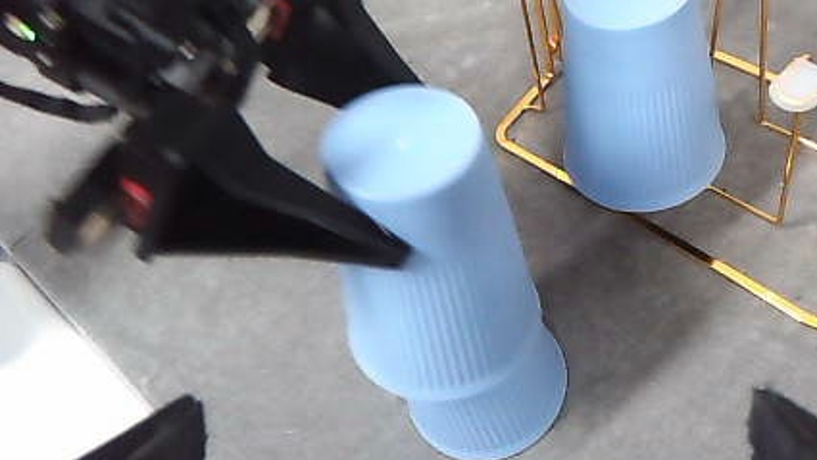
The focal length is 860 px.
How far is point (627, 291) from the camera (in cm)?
45.3
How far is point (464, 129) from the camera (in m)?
0.287
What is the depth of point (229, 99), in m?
0.271
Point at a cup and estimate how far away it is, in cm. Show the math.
Location: (643, 129)
Endpoints: (564, 79), (712, 76)
Size in pixels = √((712 − 564)² + (79 − 76)²) = 148 px
Actual size ≈ 6.7 cm
Distance from the camera = focal length × actual size / size in pixels = 860 × 6.7 / 148 = 38.9 cm
